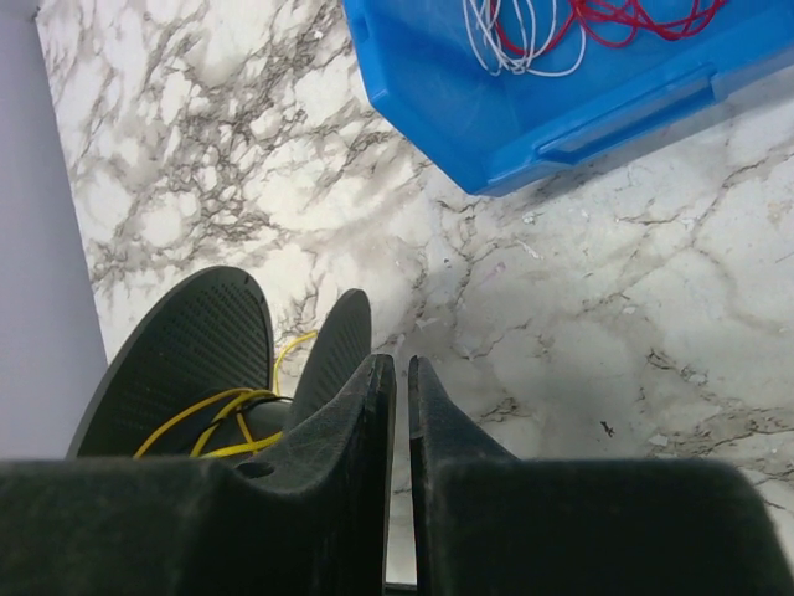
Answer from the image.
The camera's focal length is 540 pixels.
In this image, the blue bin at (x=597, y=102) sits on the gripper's right.
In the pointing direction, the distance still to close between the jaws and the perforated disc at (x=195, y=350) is 1.8 inches.
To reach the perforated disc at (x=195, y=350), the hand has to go left.
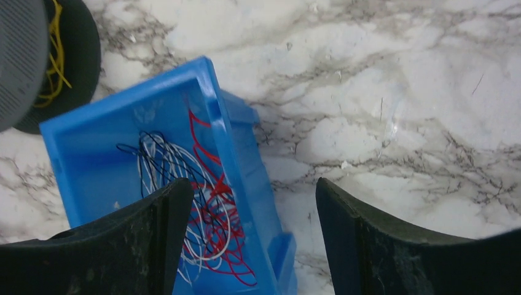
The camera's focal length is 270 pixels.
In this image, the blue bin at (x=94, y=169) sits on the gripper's left.
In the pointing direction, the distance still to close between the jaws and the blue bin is 2.2 inches.
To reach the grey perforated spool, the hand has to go left.
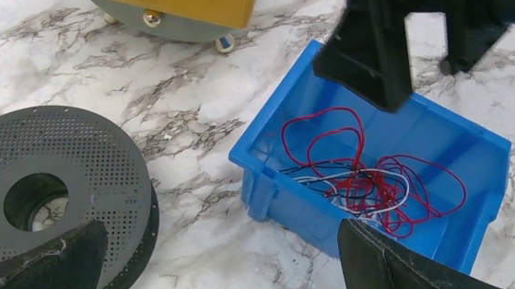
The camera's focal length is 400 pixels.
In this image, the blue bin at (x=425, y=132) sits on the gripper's right.
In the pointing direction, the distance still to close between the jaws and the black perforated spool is 6.9 inches.
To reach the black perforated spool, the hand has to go left.
